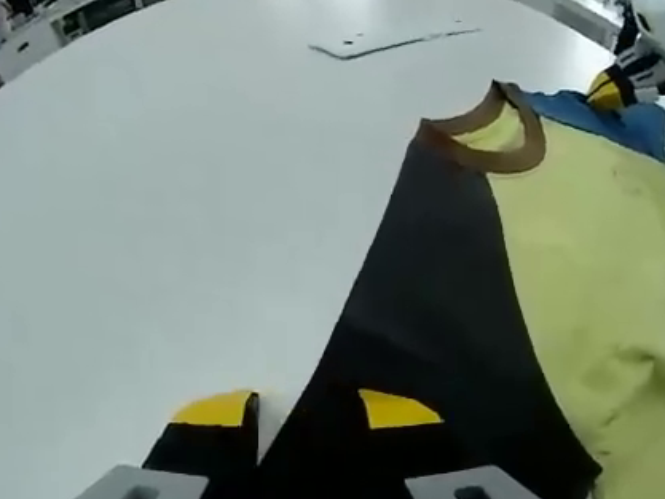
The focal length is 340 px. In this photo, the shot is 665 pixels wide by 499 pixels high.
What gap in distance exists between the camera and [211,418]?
8.7cm

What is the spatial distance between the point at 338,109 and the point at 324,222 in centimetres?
10.9

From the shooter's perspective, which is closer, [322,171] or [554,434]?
[554,434]

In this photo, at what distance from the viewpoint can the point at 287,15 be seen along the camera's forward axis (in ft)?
1.262

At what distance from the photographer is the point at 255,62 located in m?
0.287

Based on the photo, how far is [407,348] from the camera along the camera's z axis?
13.0cm

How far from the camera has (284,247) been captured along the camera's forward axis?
16.4cm

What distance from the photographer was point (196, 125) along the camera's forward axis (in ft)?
0.740

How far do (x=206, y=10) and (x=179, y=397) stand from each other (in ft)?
1.919

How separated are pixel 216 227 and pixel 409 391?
0.124 m

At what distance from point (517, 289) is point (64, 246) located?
26.0 centimetres

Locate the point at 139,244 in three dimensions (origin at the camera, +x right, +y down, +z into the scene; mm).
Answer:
(-106, -3, 164)

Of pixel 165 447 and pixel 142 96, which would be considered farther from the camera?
pixel 142 96

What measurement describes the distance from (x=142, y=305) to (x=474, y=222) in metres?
0.175

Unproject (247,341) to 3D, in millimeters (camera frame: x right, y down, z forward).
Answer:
(-36, 39, 136)

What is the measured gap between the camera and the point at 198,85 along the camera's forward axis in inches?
10.43

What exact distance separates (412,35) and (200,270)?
1.180ft

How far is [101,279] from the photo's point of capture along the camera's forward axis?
0.150m

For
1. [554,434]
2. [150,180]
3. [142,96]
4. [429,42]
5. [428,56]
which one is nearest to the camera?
[554,434]

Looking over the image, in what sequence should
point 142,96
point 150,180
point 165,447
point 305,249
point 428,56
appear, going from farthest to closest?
point 428,56 → point 142,96 → point 150,180 → point 305,249 → point 165,447

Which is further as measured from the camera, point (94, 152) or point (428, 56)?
point (428, 56)

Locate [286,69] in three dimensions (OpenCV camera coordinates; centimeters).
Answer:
(-4.0, -16.6, 27.6)

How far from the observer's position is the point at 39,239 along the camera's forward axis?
0.164 m
